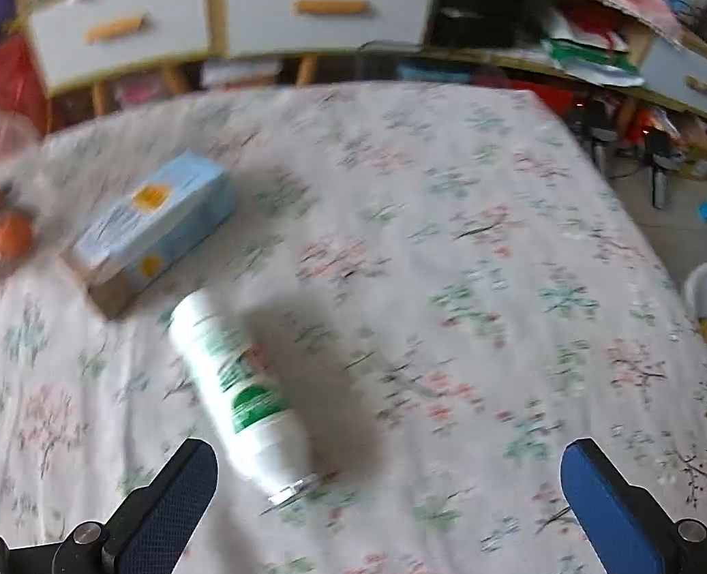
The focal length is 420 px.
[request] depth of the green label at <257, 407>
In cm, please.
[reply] 19.3 cm.
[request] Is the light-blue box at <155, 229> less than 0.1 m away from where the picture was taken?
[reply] No.
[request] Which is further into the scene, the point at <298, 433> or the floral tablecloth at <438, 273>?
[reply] The floral tablecloth at <438, 273>.
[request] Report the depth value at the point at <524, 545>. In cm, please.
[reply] 18.9 cm.
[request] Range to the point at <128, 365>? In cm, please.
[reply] 23.4 cm.
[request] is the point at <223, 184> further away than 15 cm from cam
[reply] Yes.
